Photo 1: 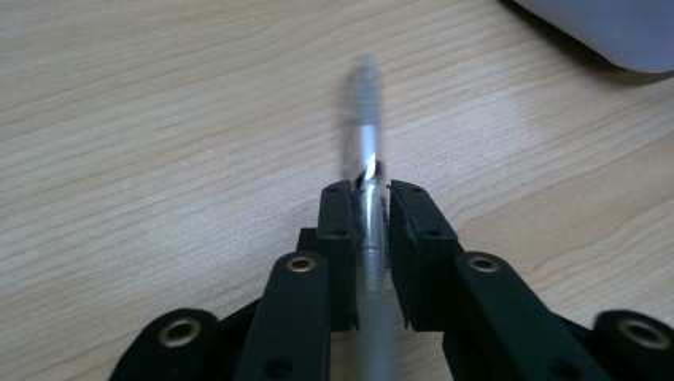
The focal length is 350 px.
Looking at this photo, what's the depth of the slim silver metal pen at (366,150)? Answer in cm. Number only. 12.3
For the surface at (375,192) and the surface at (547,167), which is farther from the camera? surface at (547,167)
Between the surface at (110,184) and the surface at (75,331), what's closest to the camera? surface at (75,331)
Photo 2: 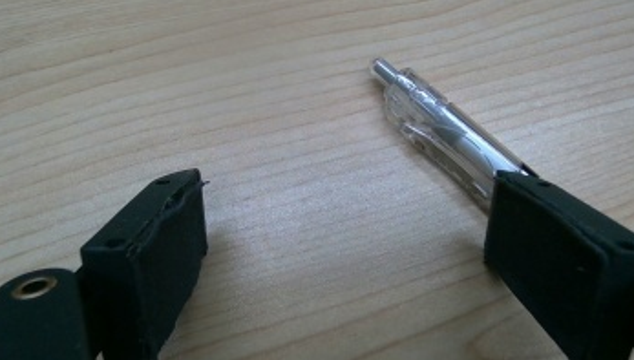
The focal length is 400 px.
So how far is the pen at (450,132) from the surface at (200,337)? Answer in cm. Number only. 8.5
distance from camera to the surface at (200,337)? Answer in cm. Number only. 9.4
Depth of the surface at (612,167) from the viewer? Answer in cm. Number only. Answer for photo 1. 12.4
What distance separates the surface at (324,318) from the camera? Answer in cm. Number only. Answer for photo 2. 9.7
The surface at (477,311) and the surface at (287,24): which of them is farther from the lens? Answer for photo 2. surface at (287,24)
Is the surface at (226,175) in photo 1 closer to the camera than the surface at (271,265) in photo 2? nope
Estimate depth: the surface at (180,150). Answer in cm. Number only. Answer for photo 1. 13.0
